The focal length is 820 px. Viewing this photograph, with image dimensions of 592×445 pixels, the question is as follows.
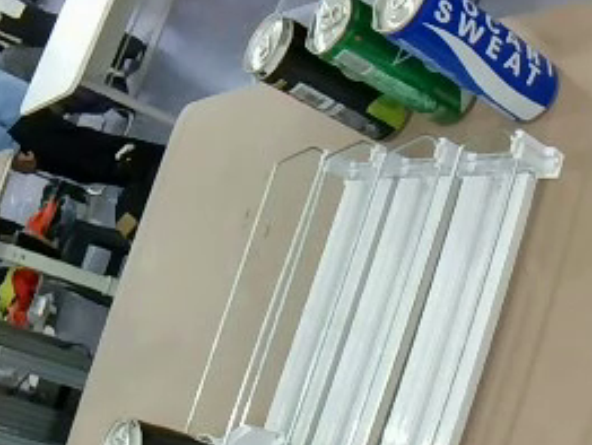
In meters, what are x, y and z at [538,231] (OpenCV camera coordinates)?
(0.162, 0.003, 0.532)

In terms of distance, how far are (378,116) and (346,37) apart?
106 mm

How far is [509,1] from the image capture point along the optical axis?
2073mm

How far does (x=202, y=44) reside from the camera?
140.71 inches

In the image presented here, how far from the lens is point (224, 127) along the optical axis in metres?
1.011

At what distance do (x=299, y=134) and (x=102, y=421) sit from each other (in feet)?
1.488

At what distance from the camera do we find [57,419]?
3.034 metres

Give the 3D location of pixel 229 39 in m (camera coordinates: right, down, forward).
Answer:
(-0.266, -0.761, 3.337)

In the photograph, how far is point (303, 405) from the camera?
2.156ft

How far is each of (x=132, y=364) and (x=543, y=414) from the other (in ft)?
2.066

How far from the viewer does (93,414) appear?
103.3 cm

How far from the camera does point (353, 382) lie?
2.022 ft

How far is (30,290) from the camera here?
4.142 m

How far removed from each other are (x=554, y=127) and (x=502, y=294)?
124 mm

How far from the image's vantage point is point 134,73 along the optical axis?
4.097 m

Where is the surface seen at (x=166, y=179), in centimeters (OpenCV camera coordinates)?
(-17.9, -6.1, 112.7)

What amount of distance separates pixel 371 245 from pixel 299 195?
158 millimetres

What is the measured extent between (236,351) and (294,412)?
147mm
